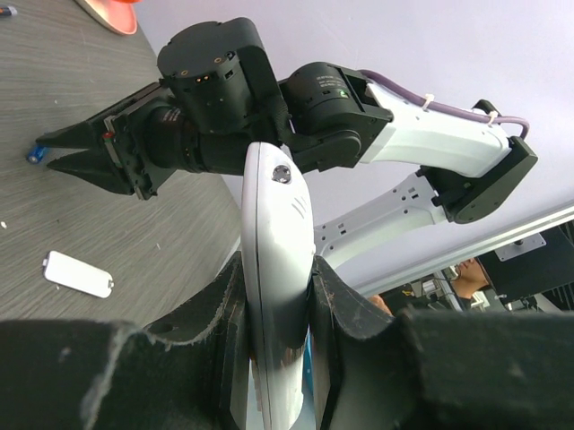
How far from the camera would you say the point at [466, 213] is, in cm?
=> About 43.1 centimetres.
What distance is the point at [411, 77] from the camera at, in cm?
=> About 71.6 centimetres.
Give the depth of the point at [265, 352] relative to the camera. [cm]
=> About 10.3 centimetres.
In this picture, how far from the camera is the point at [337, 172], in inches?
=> About 31.2 inches.
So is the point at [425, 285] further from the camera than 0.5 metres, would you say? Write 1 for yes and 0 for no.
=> 1
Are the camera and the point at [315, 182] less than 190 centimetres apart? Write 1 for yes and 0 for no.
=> 1
